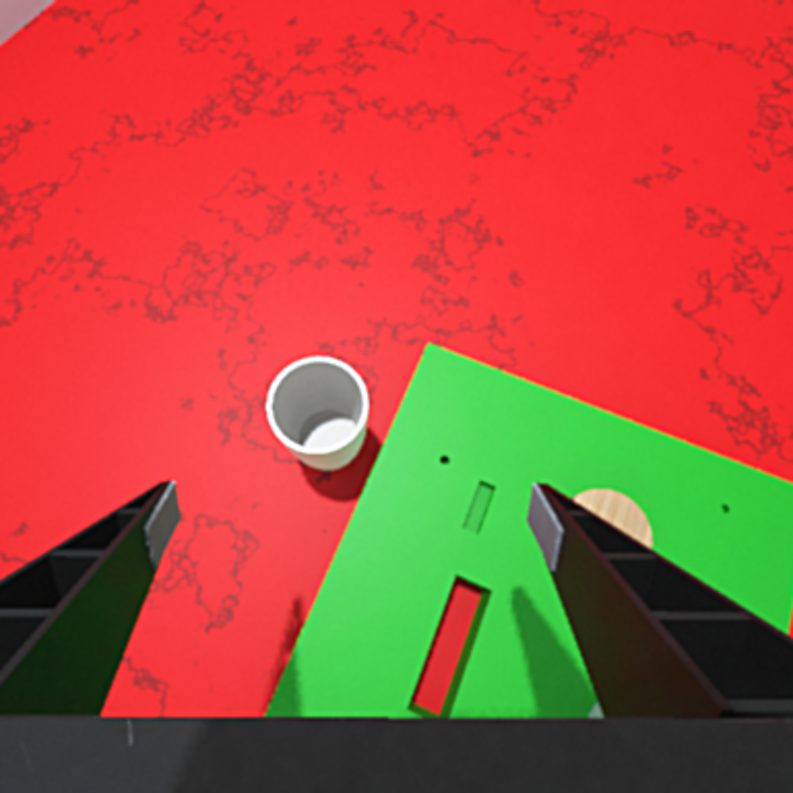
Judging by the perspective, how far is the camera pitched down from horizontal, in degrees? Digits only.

71

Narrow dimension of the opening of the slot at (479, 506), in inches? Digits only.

0.3

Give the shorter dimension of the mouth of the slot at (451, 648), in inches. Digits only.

0.7

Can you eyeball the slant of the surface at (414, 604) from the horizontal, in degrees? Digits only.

0

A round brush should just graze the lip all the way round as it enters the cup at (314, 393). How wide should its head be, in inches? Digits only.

1.7

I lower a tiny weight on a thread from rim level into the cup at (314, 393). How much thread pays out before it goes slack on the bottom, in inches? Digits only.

2.5

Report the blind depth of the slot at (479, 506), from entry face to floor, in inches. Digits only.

0.3

